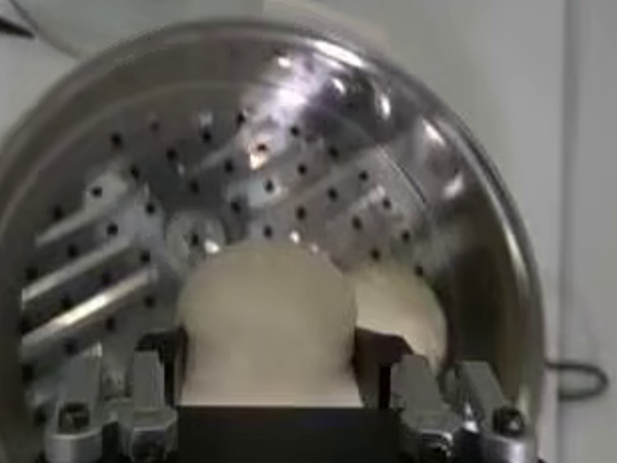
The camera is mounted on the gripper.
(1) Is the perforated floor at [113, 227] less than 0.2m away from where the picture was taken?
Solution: no
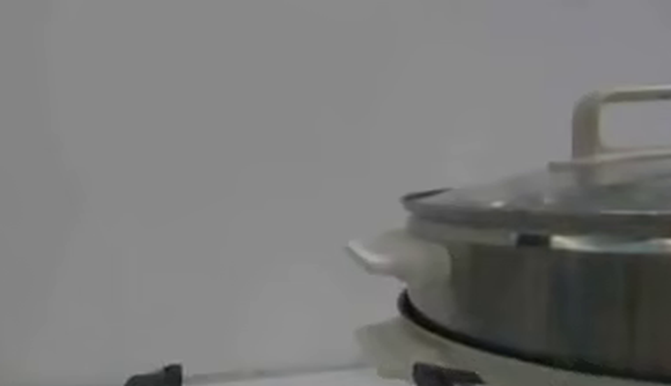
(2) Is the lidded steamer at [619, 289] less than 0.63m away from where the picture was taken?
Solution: yes
